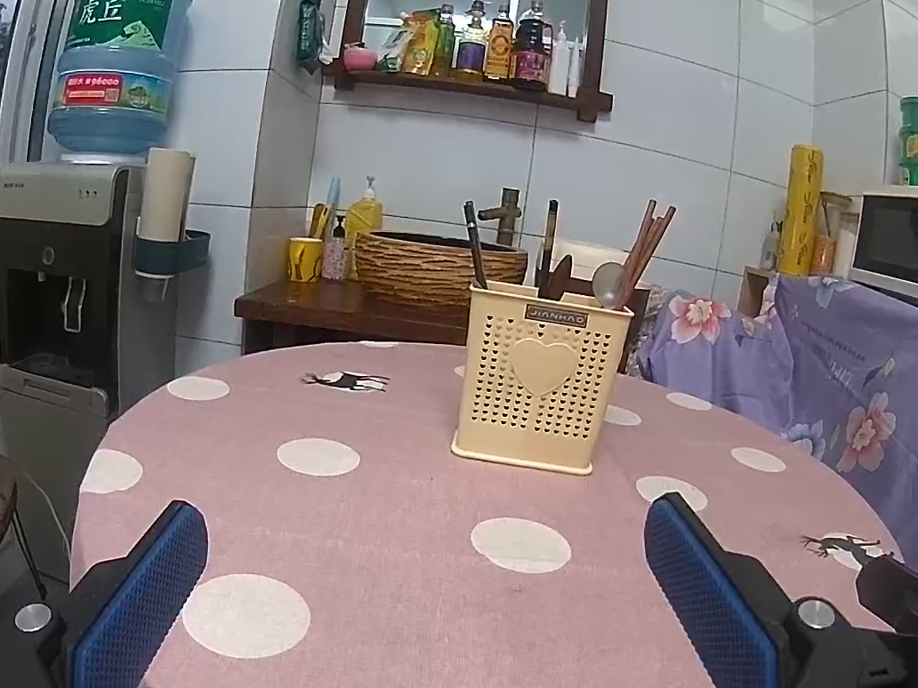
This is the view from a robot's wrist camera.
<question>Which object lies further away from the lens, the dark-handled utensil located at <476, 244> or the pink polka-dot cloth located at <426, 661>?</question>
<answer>My answer is the dark-handled utensil.</answer>
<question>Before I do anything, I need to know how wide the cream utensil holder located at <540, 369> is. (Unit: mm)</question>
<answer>Roughly 131 millimeters.</answer>
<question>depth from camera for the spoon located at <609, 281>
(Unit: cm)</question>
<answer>I'd estimate 48.1 centimeters.</answer>
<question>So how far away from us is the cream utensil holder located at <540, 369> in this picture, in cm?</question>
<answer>Close to 46.4 centimeters.</answer>
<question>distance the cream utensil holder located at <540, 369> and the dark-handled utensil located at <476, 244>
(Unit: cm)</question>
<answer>Approximately 13.4 centimeters.</answer>
